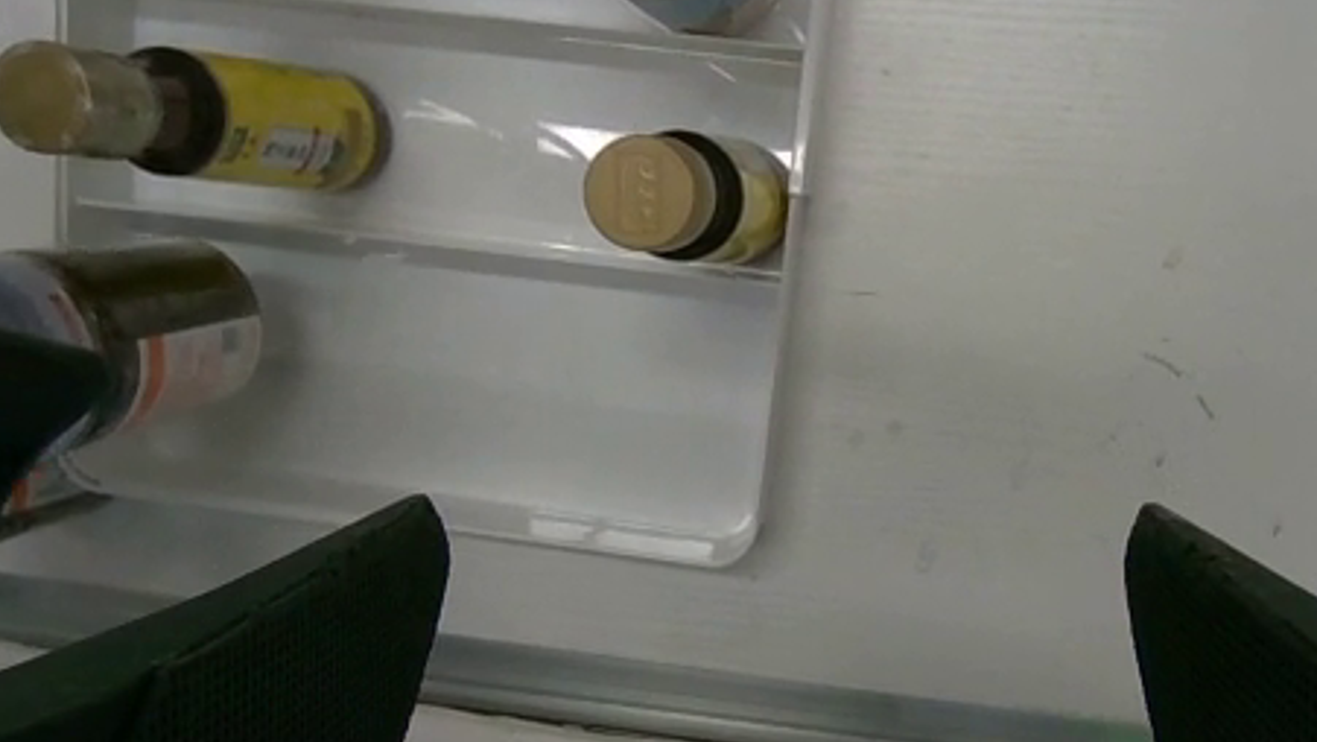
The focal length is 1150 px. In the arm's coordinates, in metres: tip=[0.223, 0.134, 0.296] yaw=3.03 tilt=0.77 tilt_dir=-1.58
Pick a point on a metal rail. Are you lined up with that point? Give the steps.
Metal rail: at (772, 693)
Spot straight below the gripper: (893, 351)
Offset right in the picture ≈ -0.047 m
Offset up in the picture ≈ -0.139 m
Picture right, in the arm's axes = (cos(yaw), sin(yaw)) = (cos(3.03), sin(3.03)) = (-0.994, 0.111)
Picture up, in the arm's axes = (-sin(yaw), cos(yaw)) = (-0.111, -0.994)
Move = offset right × picture right + offset up × picture up = -0.047 × (-0.994, 0.111) + (-0.139) × (-0.111, -0.994) = (0.062, 0.133) m
Target = tip + move = (0.223, 0.134) + (0.062, 0.133) = (0.285, 0.267) m
Length of the move = √(0.062² + 0.133²) = 0.147 m
Lined up (within 0.02 m)? 0.147 ≥ 0.02, so no
